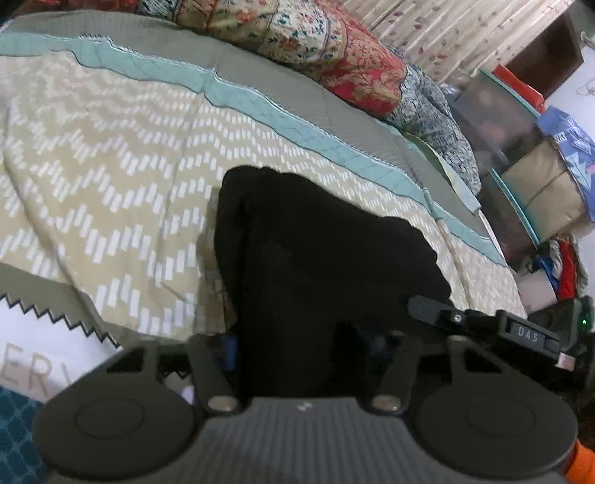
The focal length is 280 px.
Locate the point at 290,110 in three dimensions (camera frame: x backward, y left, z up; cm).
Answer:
(-39.4, 2.2, 23.1)

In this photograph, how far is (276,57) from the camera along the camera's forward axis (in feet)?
1.546

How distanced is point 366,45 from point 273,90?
315 mm

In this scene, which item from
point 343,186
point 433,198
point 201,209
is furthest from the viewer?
point 433,198

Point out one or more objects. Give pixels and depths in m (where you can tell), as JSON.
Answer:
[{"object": "patterned quilt", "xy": [112, 179], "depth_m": 0.148}, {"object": "black pants", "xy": [316, 242]}]

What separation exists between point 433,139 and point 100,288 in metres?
0.905

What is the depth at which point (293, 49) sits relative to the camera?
45.6 cm

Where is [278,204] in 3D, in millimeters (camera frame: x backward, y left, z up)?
(-167, 16, 32)

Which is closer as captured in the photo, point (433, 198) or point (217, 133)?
point (217, 133)

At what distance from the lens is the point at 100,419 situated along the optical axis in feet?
0.143

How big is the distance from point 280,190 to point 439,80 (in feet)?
4.941

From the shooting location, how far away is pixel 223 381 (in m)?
0.069

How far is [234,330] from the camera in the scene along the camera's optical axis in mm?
155

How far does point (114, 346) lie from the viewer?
10.7cm

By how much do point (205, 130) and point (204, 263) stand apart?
154 mm

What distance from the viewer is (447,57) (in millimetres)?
1025

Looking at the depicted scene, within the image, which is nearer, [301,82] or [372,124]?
[301,82]

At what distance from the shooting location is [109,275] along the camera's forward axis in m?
0.123
